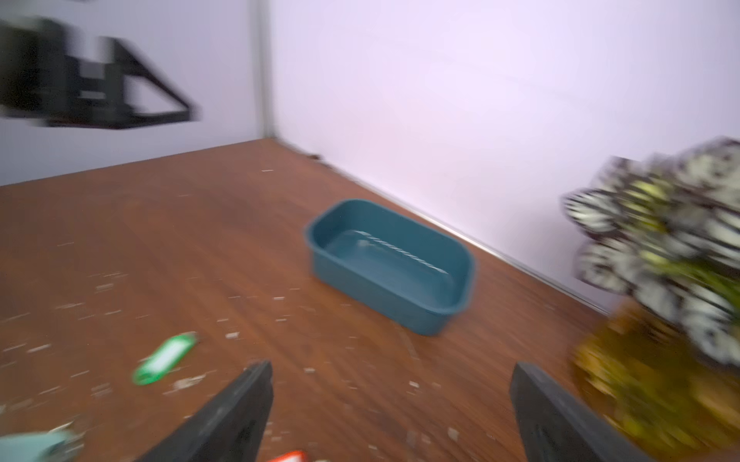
To be in line with the green key tag, the fingertips should slide 23.3 cm left.
The lateral correction needed for the dark teal storage box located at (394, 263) is to the right.
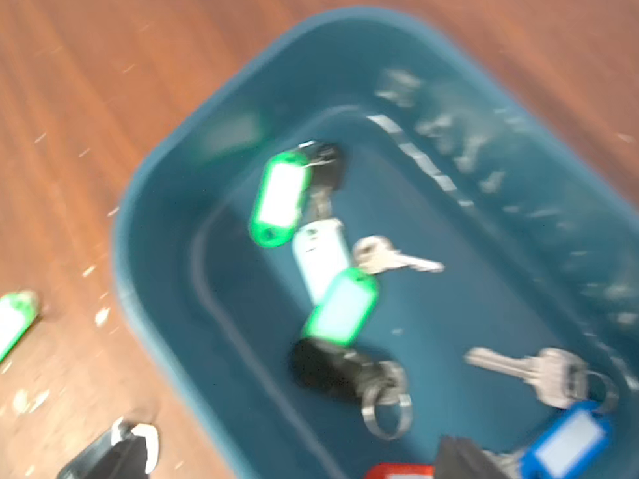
To be in line with the bright green tagged key located at (285, 175), the fingertips should slide 0.6 cm right.
The lateral correction needed for the green key tag located at (8, 319) is to the left.
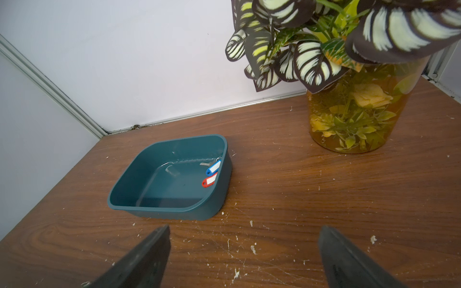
To be in line with the dark teal storage box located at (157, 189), the fingertips should slide 19.8 cm left.
